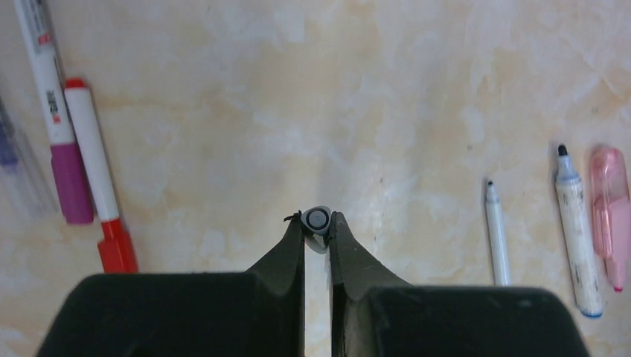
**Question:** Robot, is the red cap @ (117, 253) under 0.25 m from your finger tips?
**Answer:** yep

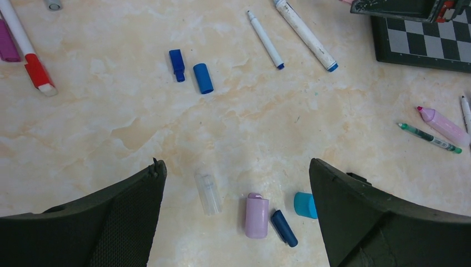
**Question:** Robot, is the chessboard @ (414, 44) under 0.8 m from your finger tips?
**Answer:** yep

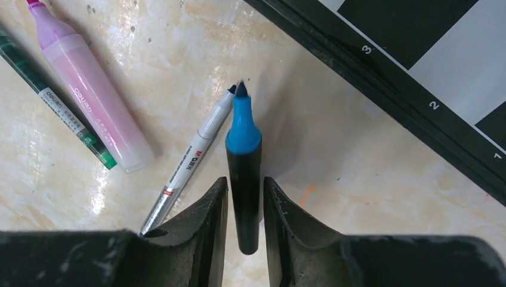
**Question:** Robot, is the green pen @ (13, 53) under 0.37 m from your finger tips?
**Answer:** yep

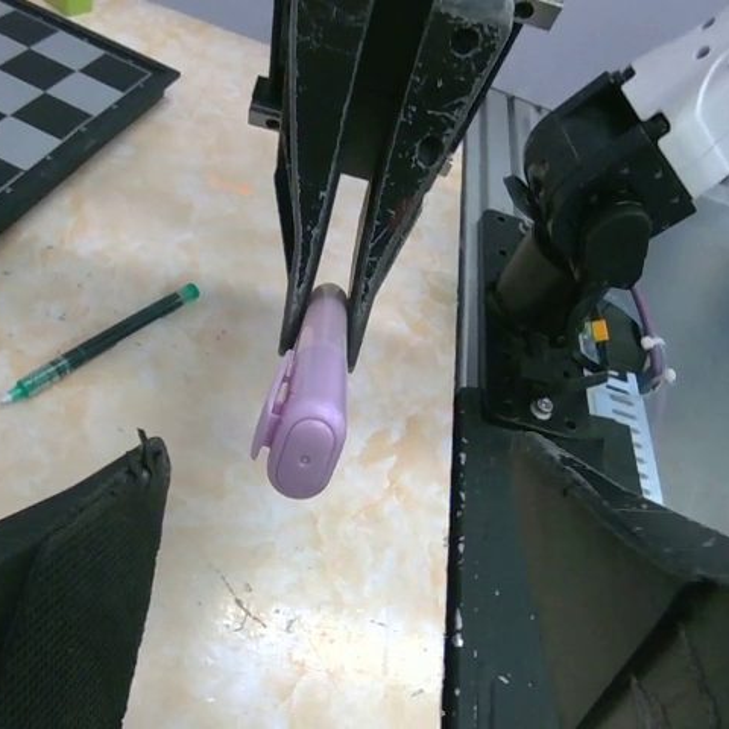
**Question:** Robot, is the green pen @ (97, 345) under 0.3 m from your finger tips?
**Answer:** yep

